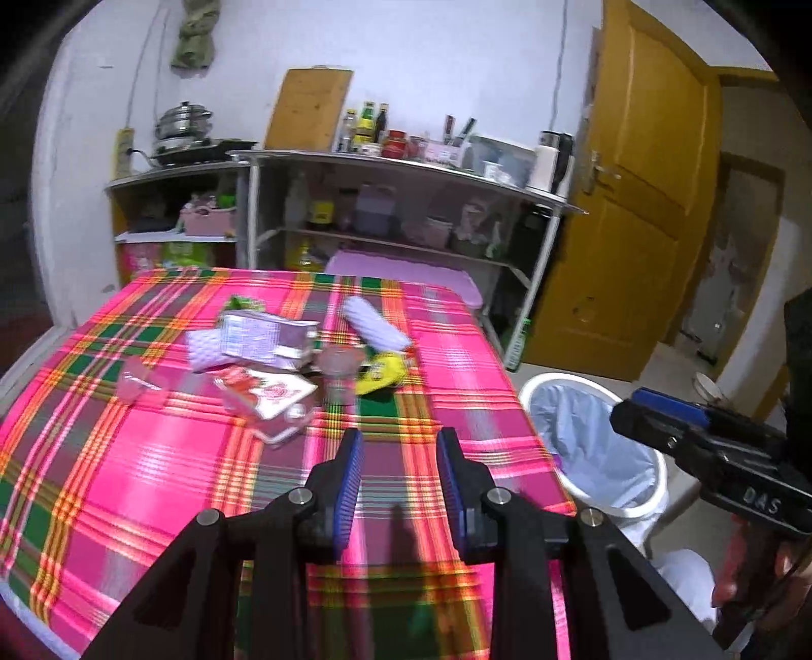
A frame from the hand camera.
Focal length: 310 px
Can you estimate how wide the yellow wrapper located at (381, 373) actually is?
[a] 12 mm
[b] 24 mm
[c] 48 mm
[c]

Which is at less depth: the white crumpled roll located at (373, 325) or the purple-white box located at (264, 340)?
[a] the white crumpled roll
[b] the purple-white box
[b]

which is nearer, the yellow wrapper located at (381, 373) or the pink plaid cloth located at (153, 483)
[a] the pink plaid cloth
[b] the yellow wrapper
[a]

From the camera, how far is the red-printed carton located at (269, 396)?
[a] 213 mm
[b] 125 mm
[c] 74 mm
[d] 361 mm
[a]

